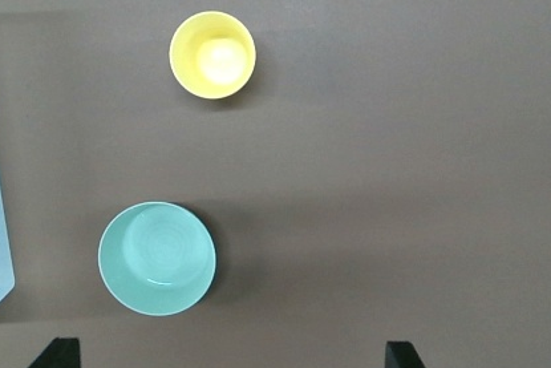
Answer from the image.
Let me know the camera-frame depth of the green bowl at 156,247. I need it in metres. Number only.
0.565
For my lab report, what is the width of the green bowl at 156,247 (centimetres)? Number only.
12.2
